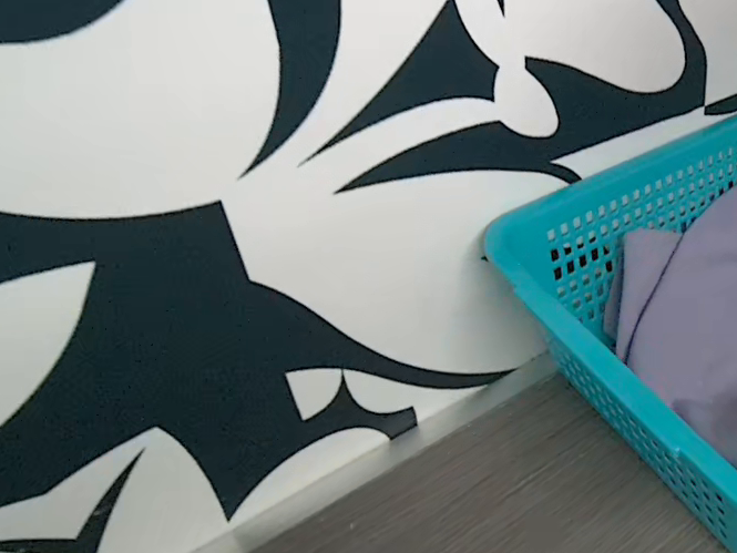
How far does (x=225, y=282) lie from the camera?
0.440 m

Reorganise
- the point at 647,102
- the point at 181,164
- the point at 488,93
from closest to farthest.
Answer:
1. the point at 181,164
2. the point at 488,93
3. the point at 647,102

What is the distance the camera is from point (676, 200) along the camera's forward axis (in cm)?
52.1

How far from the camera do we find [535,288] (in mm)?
434

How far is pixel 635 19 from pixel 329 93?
8.12 inches

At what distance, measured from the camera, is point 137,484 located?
47.1 centimetres

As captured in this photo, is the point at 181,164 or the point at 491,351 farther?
the point at 491,351

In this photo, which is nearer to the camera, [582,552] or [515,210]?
[582,552]

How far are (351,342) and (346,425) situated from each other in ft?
0.185

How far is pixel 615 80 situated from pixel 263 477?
0.323 m

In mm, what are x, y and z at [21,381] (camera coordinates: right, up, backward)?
(-146, -45, -422)

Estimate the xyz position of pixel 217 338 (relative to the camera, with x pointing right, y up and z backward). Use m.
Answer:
(-0.071, -0.030, -0.452)

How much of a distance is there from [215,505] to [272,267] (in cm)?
14.4

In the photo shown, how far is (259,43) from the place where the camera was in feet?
1.270

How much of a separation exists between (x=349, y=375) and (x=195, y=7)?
21.9 cm

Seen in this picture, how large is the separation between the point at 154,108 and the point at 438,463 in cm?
24.8

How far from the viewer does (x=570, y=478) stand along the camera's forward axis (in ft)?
1.500

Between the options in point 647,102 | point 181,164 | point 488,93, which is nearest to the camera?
point 181,164

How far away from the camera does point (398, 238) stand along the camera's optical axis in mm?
470

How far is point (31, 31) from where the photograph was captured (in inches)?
13.95

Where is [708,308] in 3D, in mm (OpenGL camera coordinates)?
(230, -21, -477)

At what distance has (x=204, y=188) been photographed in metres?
0.413

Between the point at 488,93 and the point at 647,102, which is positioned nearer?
the point at 488,93
